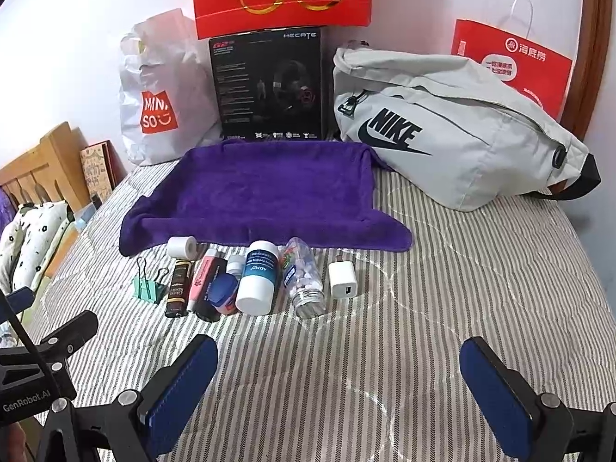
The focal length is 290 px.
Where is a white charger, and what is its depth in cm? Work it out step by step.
Location: (342, 286)
Edges: (340, 260), (345, 298)
Apparent span = sqrt((345 - 340)^2 + (298 - 260)^2) = 38 px
Actual span ≈ 4.0 cm
Depth = focal length * actual span / apparent span = 290 * 4.0 / 38 = 30.5 cm
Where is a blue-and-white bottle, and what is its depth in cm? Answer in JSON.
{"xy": [256, 276], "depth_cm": 27.0}
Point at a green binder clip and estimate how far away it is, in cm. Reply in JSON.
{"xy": [147, 287], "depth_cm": 28.0}
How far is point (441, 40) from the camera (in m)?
0.410
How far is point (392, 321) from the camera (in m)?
0.276
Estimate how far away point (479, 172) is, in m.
0.329
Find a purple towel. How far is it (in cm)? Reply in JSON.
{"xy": [259, 196], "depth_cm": 40.4}
